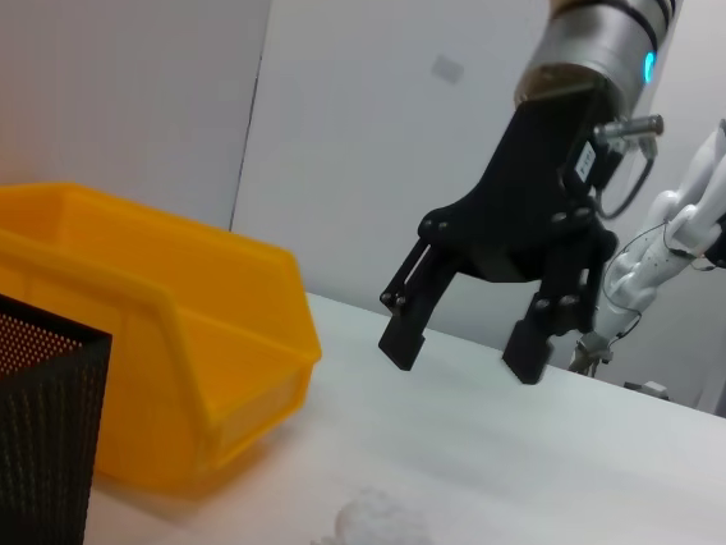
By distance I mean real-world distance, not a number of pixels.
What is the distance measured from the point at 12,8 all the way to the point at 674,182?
89.27 inches

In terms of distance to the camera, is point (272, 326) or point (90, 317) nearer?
point (90, 317)

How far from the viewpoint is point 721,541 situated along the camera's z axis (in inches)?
20.18

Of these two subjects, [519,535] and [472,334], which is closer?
[519,535]

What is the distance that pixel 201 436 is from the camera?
387 mm

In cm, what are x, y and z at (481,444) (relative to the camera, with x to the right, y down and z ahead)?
(8.7, 12.7, 57.4)

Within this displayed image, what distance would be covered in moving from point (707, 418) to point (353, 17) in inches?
20.65

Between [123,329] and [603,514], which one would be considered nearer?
[123,329]

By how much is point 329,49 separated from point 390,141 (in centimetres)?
11.4

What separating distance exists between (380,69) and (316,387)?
1.207 feet

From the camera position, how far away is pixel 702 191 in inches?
78.61

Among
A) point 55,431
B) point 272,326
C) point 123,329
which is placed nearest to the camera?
point 55,431

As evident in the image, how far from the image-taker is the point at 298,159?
0.849 metres

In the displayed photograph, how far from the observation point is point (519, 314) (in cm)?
83.7

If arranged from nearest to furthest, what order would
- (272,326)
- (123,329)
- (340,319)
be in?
(123,329)
(272,326)
(340,319)

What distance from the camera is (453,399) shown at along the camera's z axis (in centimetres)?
64.6

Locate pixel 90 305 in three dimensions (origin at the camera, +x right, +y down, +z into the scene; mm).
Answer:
(-139, 17, 398)

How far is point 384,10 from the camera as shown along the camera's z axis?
2.632 feet

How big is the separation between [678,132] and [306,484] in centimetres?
223.6

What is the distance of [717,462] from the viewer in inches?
25.16

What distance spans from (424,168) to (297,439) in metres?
0.394

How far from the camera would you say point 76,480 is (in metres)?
0.339

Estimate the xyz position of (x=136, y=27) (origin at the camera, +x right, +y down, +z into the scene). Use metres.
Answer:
(-0.174, -0.188, 0.605)
